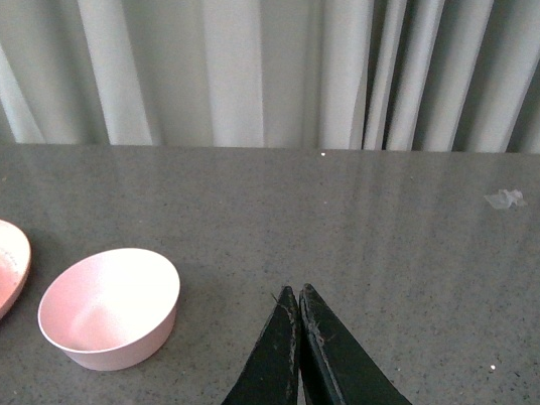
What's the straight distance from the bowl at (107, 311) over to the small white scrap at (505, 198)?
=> Roughly 541mm.
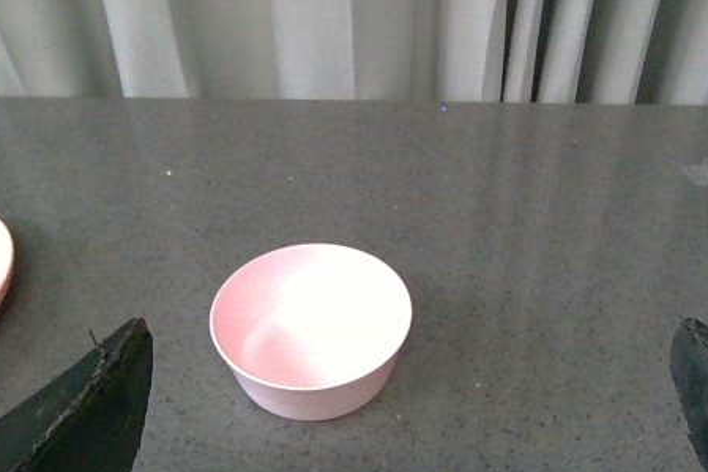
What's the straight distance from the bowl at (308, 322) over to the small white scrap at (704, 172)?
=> Roughly 422mm.
